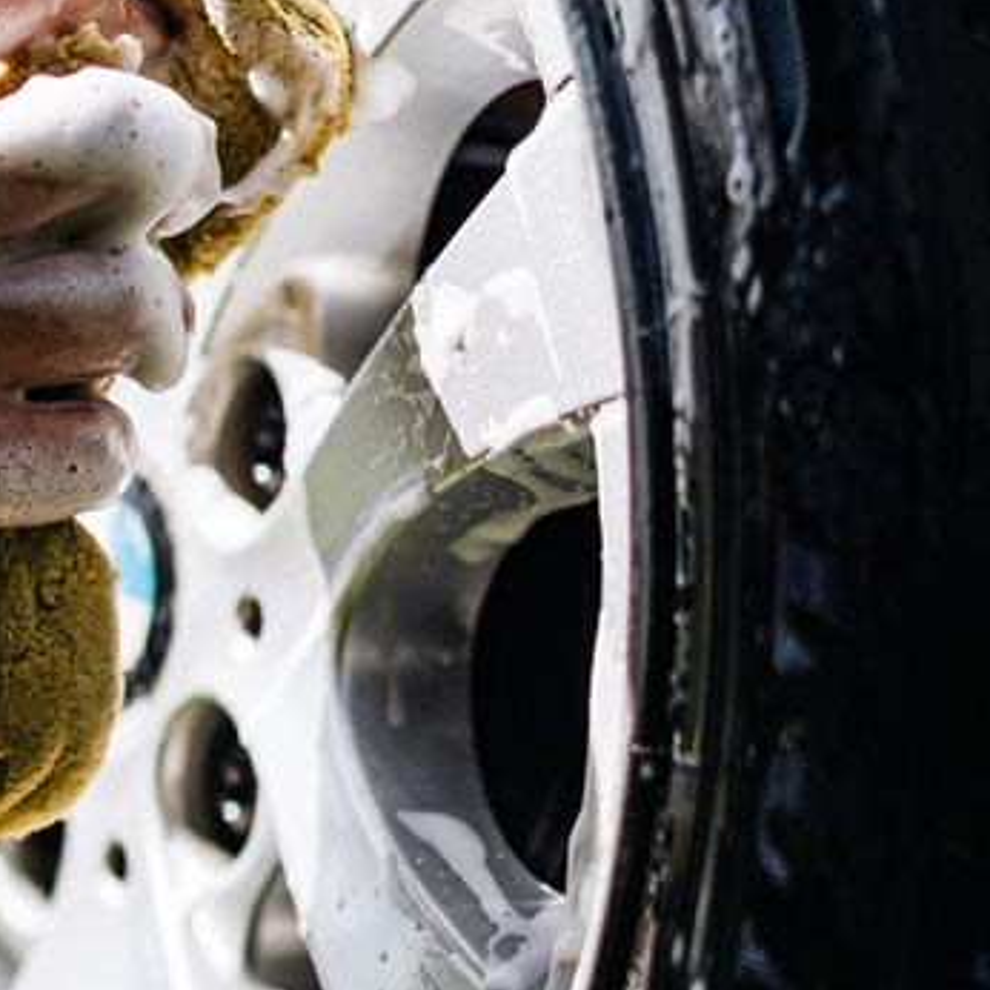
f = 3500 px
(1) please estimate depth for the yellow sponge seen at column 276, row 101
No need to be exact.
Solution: 691 mm.
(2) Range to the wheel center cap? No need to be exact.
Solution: 849 mm.
